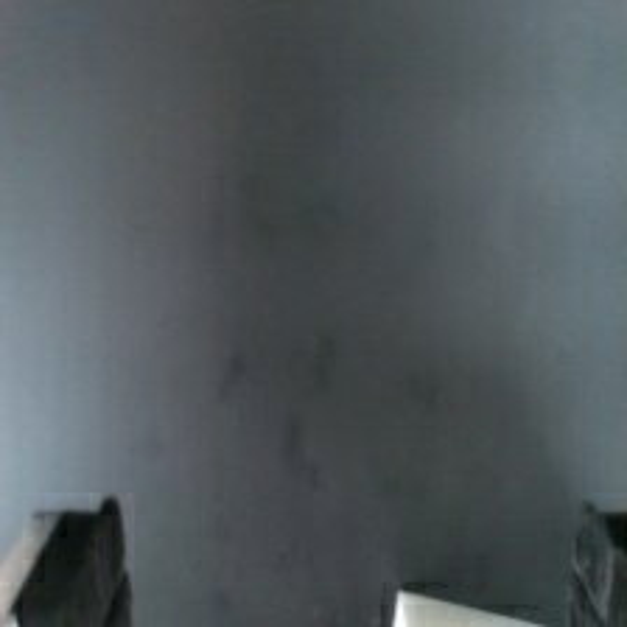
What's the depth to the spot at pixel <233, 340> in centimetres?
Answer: The distance from the camera to the spot at pixel <233, 340> is 18.2 centimeters.
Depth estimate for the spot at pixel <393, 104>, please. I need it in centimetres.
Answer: The spot at pixel <393, 104> is at a depth of 16.6 centimeters.
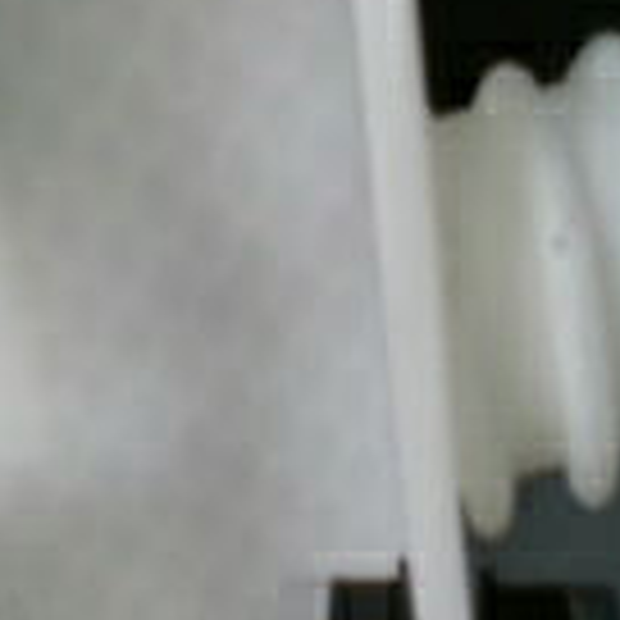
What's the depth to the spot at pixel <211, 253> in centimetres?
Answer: The distance from the camera to the spot at pixel <211, 253> is 11.0 centimeters.
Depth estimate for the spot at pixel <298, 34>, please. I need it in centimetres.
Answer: The spot at pixel <298, 34> is at a depth of 10.3 centimeters.
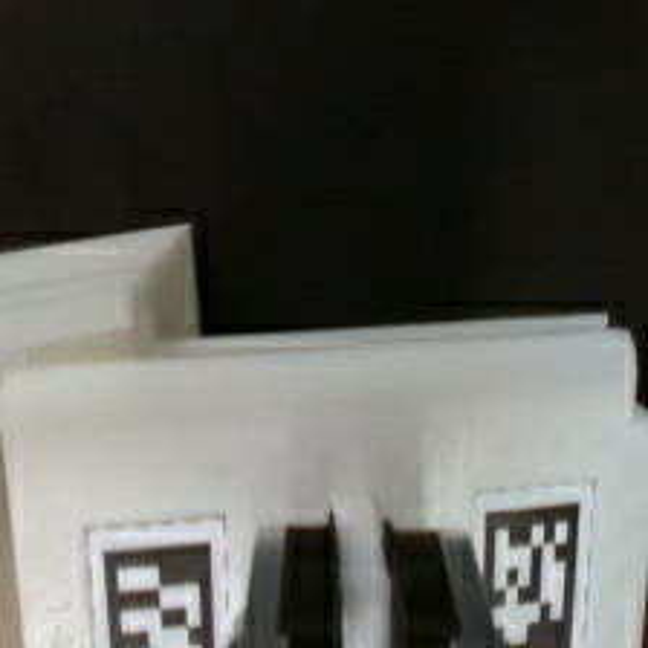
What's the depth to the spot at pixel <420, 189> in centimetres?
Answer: The distance from the camera to the spot at pixel <420, 189> is 14.1 centimeters.
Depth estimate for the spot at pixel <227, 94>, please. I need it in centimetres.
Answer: The spot at pixel <227, 94> is at a depth of 13.2 centimeters.
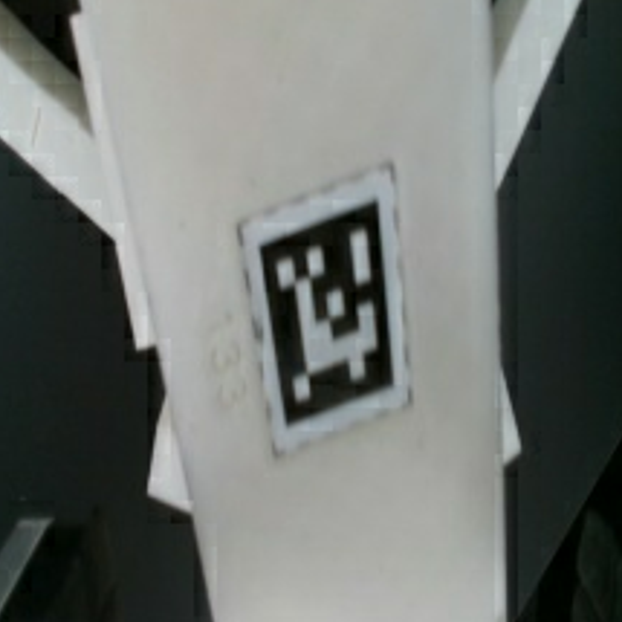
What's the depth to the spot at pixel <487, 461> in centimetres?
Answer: The distance from the camera to the spot at pixel <487, 461> is 8.5 centimeters.
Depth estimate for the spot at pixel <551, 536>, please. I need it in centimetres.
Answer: The spot at pixel <551, 536> is at a depth of 30.9 centimeters.
